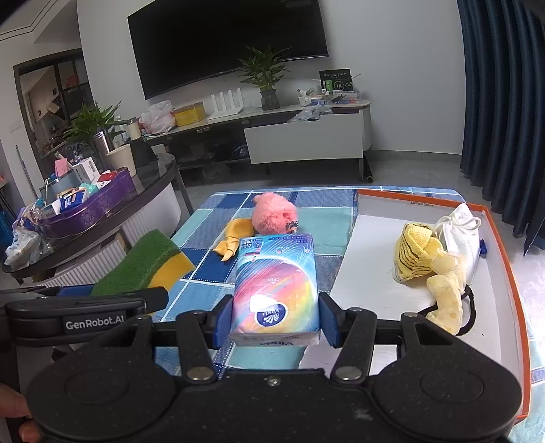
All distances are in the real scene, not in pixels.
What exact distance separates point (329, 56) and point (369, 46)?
270 millimetres

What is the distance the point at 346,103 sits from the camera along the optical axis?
1.19m

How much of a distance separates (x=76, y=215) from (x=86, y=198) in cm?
4.9

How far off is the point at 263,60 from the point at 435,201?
129.5 cm

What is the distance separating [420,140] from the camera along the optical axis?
1.44m

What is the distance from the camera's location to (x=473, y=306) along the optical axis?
22.3 cm

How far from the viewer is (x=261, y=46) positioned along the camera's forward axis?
4.007 feet

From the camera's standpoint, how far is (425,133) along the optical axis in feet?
4.57

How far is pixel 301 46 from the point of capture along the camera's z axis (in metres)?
1.19

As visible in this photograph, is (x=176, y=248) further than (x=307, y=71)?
No

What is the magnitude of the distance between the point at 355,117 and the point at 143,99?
5.432ft

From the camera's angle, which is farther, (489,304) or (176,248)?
(489,304)

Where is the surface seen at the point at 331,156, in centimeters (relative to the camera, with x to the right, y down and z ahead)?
(28.4, -42.2, 123.6)

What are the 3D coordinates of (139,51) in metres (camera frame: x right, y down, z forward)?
(-1.032, -1.424, 1.326)

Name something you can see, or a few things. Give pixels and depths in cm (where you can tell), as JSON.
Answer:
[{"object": "round dark side table", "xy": [102, 228], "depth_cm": 49.6}, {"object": "white pouch", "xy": [459, 232], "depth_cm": 26.2}, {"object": "colourful tissue pack", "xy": [275, 286], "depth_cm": 13.5}, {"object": "pink plush toy", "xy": [274, 215], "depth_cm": 36.7}, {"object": "TV stand", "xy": [306, 136], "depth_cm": 119.5}, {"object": "yellow glove", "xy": [233, 240]}]

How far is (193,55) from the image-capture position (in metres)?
1.32

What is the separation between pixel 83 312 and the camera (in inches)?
3.95

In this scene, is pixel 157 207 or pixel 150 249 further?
pixel 157 207
